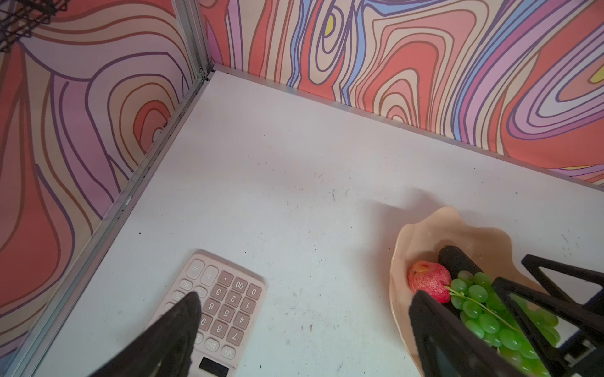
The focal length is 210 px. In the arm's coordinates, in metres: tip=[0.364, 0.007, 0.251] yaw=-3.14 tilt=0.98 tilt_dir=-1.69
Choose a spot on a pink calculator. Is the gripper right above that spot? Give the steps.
Pink calculator: pixel (225, 303)
Going straight down, the gripper lands at: (271, 309)
Error right in the image ≈ -0.063 m
Error up in the image ≈ 0.007 m
Image right, in the arm's axes = (cos(yaw), sin(yaw)) = (cos(-3.14), sin(-3.14)) = (-1.000, -0.002)
Image up, in the arm's axes = (-sin(yaw), cos(yaw)) = (0.002, -1.000)
Move = error right × image right + error up × image up = -0.063 × (-1.000, -0.002) + 0.007 × (0.002, -1.000) = (0.063, -0.007) m
New position = tip + move = (0.364, 0.007) + (0.063, -0.007) = (0.427, 0.000) m
Length of the move = √(0.063² + (-0.007)²) = 0.063 m
Lined up (within 0.02 m)? 0.063 ≥ 0.02, so no
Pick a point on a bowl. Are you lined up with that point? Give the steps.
Bowl: pixel (408, 235)
Going straight down, the gripper lands at: (271, 309)
Error right in the image ≈ 0.201 m
Error up in the image ≈ 0.093 m
Image right, in the arm's axes = (cos(yaw), sin(yaw)) = (cos(-3.14), sin(-3.14)) = (-1.000, -0.002)
Image up, in the arm's axes = (-sin(yaw), cos(yaw)) = (0.002, -1.000)
Move = error right × image right + error up × image up = 0.201 × (-1.000, -0.002) + 0.093 × (0.002, -1.000) = (-0.201, -0.093) m
New position = tip + move = (0.364, 0.007) + (-0.201, -0.093) = (0.163, -0.086) m
Length of the move = √((-0.201)² + (-0.093)²) = 0.221 m
Lined up (within 0.02 m)? 0.221 ≥ 0.02, so no
